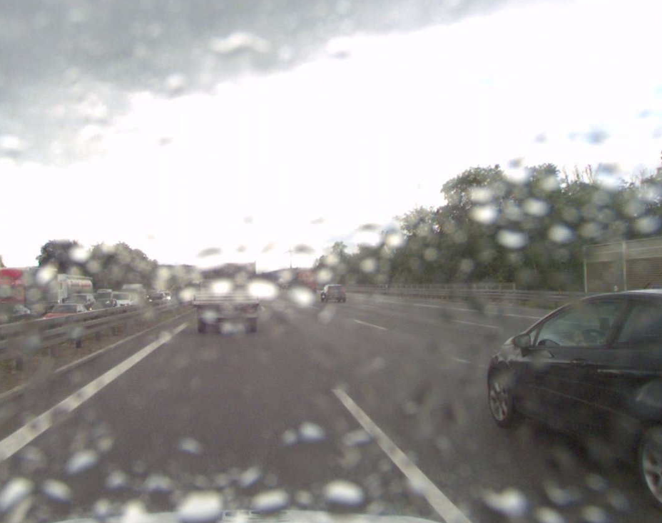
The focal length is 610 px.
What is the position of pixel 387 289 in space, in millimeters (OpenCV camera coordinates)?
(6208, 3446, 77464)

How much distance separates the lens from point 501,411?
730 centimetres

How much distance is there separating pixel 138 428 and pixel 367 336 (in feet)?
38.6

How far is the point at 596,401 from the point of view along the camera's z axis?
4.99 metres

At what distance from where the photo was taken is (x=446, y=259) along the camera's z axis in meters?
78.7

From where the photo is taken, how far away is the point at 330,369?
35.6ft

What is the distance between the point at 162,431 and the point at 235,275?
14.0 m

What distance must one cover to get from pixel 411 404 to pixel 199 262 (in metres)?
13.2

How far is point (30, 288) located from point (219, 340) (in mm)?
35698

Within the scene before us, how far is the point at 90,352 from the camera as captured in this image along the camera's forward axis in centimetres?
1291

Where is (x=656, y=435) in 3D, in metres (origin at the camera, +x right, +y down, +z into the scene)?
(2.12, 1.17, 4.49)

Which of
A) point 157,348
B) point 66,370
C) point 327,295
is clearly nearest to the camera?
point 66,370

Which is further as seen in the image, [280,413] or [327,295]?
[327,295]

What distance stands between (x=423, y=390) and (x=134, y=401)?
397 cm

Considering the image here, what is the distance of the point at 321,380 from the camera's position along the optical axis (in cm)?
966

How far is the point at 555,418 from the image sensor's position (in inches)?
219

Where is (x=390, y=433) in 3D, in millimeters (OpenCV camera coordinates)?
(543, 1712, 6216)

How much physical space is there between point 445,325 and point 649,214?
2427 inches

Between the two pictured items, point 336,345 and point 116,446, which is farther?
point 336,345

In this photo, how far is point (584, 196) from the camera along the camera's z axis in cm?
7370

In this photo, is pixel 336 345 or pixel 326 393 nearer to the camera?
pixel 326 393

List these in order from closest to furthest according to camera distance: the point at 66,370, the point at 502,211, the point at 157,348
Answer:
the point at 66,370 → the point at 157,348 → the point at 502,211

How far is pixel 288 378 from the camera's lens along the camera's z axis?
968 cm
